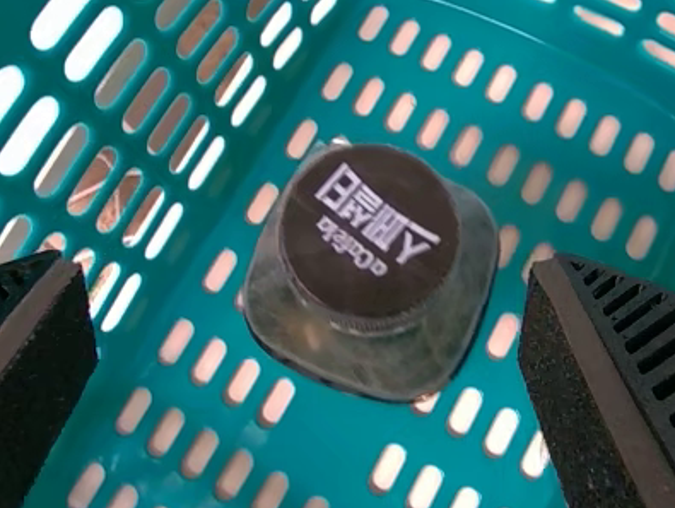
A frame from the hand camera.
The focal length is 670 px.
What's the camera's distance to the black-capped bottle near 371,240?
(1) 7.1 centimeters
(2) 14.2 centimeters
(3) 3.6 centimeters
2
What is the distance between point 84,365 and the black-capped bottle near 371,240, measured point to point?
(1) 6.1 centimeters
(2) 9.5 centimeters
1
Is point 180,339 nearer than 70 centimeters to the camera or not?
(1) Yes
(2) No
1
Point 84,365 vs point 243,103, which is nearer the lens?
(1) point 243,103
(2) point 84,365
2
camera to point 542,96 distance pls
(1) 21.4 centimeters
(2) 32.3 centimeters
2
How far does the camera sit from point 233,57?
(1) 26.9 centimeters
(2) 55.9 centimeters
1
